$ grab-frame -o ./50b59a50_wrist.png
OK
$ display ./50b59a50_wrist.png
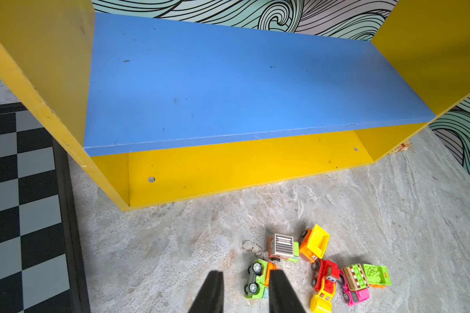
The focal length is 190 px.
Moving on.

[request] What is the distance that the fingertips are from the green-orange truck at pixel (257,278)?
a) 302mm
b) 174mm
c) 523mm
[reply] b) 174mm
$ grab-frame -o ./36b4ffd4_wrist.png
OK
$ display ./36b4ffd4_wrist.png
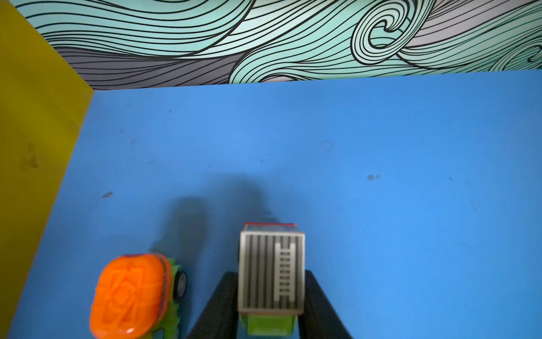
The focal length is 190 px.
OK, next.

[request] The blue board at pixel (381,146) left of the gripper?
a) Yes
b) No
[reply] b) No
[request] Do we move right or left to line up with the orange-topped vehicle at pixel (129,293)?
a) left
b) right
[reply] a) left
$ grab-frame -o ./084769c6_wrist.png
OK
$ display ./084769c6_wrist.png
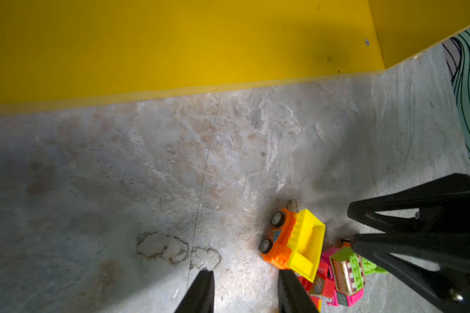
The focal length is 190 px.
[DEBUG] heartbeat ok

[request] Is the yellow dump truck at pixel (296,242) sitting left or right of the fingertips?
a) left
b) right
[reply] b) right
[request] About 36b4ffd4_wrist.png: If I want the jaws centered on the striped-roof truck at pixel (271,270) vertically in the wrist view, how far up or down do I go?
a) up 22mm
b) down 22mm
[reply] a) up 22mm
